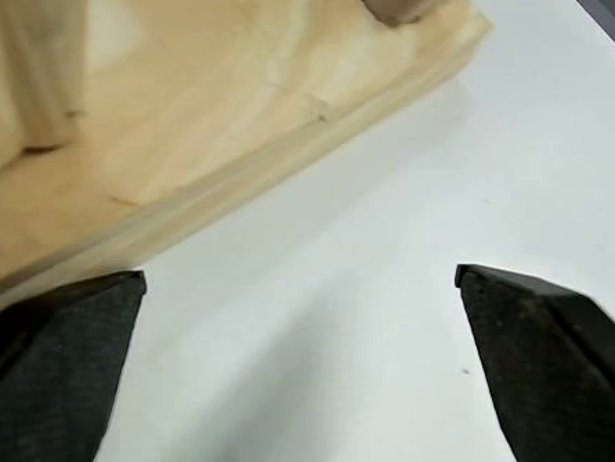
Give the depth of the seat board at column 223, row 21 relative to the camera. Approximately 116 millimetres
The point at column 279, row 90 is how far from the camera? Approximately 114 millimetres
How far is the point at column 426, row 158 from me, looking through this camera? Approximately 177 millimetres
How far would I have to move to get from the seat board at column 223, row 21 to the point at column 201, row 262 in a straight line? Approximately 67 millimetres
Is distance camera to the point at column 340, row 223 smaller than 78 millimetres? No
